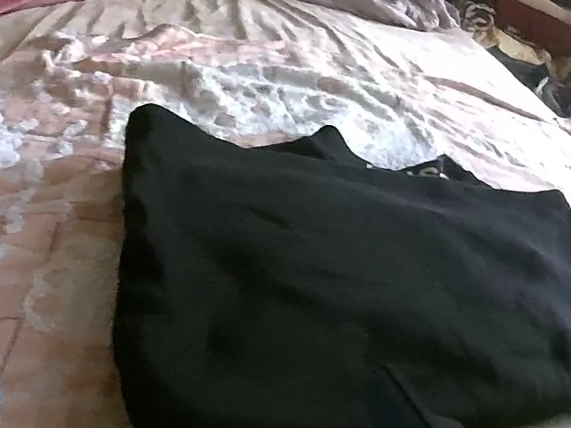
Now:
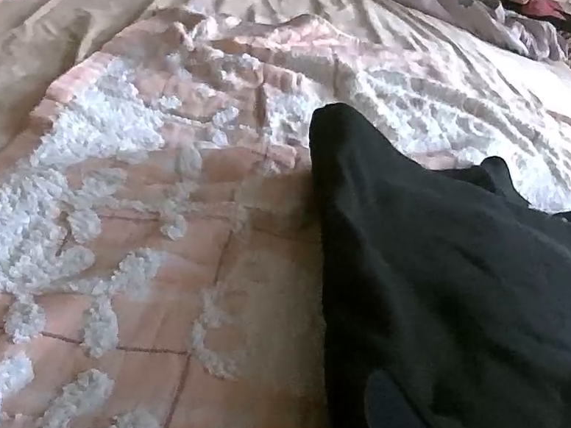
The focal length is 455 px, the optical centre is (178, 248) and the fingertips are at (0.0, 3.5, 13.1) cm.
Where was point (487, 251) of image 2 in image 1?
[285, 208]
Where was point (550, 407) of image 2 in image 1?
[349, 339]
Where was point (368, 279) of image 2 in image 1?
[151, 244]
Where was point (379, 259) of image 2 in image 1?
[170, 228]
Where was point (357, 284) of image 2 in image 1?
[144, 250]
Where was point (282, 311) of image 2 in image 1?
[99, 280]
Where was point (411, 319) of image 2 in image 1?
[189, 273]
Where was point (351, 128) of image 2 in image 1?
[154, 125]
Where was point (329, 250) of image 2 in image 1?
[127, 226]
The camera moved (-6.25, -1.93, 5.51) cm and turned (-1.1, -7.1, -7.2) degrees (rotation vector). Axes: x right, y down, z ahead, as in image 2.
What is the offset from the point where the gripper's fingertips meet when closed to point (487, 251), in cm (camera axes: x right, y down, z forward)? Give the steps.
Match in image 1: (285, 208)
Lens distortion: too large to triangulate
Estimated depth ≈ 19.9 cm
Right of the camera ≈ 16.3 cm
Down from the camera ≈ 0.2 cm
From the fingertips = (right, down, depth) - fingertips = (16.3, 0.2, 19.9) - (0.0, 3.5, 13.1) = (16.3, -3.3, 6.8) cm
Between the fingers? no
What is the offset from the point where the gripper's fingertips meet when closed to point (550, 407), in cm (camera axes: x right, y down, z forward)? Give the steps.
Match in image 1: (349, 339)
Lens distortion: too large to triangulate
Estimated depth ≈ 13.9 cm
Right of the camera ≈ 16.2 cm
Down from the camera ≈ 6.9 cm
From the fingertips = (right, down, depth) - fingertips = (16.2, 6.9, 13.9) - (0.0, 3.5, 13.1) = (16.2, 3.4, 0.8) cm
Between the fingers? no
